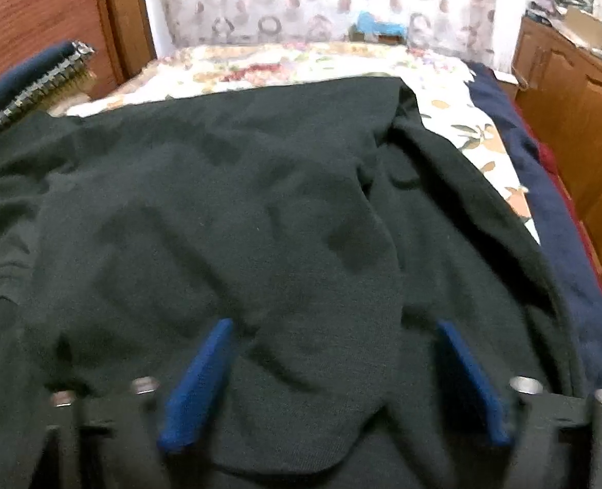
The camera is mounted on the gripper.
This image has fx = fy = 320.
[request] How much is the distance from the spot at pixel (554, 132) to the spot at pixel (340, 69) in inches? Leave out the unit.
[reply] 41.1
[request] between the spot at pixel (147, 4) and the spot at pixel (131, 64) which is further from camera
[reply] spot at pixel (147, 4)
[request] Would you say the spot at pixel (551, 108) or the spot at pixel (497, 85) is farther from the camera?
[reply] spot at pixel (551, 108)
